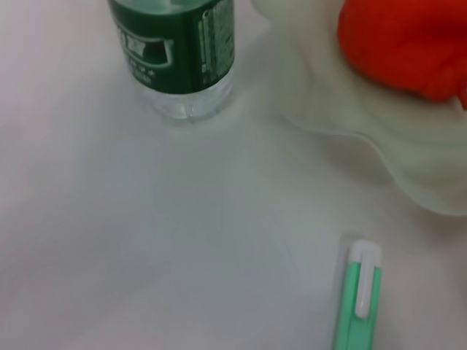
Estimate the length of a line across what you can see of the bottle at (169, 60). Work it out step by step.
Real size: about 5.5 cm
Edges: (126, 60), (233, 60)
Size in pixels = 233 - 126 = 107 px
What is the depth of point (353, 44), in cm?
25.0
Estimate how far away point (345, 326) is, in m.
0.20
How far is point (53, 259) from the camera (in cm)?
21.8
